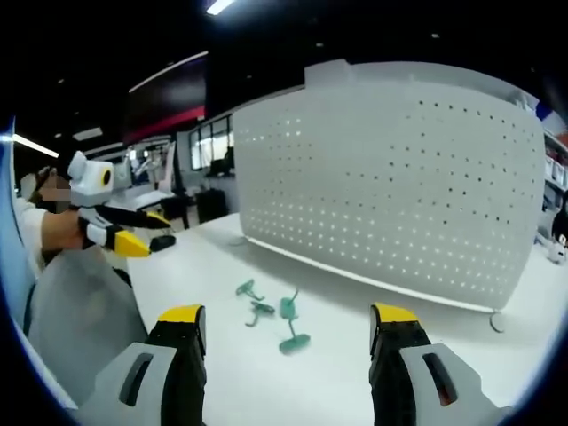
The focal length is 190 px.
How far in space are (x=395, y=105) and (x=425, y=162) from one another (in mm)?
100

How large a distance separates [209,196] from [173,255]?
228.4 centimetres

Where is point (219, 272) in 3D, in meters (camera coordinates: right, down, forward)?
(-0.150, 0.119, 0.388)

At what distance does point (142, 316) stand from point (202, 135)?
579.8 cm

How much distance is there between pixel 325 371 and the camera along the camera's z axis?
6.84 inches

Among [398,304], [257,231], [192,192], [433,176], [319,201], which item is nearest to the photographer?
[433,176]

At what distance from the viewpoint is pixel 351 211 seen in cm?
32.2

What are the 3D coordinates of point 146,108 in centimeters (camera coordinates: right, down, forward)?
(-69.2, -54.6, 61.1)

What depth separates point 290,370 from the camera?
0.179 meters

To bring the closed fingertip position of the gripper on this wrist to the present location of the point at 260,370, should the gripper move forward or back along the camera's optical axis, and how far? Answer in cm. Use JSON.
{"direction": "forward", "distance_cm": 5.1}

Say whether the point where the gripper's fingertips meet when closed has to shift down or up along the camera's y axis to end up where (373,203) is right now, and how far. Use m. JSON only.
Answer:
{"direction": "up", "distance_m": 0.082}

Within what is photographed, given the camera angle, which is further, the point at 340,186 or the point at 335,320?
the point at 340,186

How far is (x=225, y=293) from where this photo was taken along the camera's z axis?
32.5 centimetres

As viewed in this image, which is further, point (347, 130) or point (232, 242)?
point (232, 242)

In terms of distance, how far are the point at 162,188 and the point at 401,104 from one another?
1038 mm

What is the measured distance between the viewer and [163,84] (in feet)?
1.860

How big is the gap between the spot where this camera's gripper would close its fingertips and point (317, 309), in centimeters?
18.8

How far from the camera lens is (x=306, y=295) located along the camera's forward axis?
320 millimetres

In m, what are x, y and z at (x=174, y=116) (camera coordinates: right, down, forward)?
(-0.491, -0.448, 0.623)

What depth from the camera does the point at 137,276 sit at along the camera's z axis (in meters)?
0.344

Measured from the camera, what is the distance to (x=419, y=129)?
20.6 cm

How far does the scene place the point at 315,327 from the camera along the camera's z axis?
24.7cm

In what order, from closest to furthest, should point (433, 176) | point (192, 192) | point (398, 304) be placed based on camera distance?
point (433, 176) → point (398, 304) → point (192, 192)

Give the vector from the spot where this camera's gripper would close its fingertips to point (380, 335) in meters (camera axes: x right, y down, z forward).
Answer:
(0.032, 0.000, -0.059)

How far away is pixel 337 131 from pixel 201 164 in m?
5.503

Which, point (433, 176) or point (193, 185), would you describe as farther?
point (193, 185)

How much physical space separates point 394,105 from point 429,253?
9.72 inches
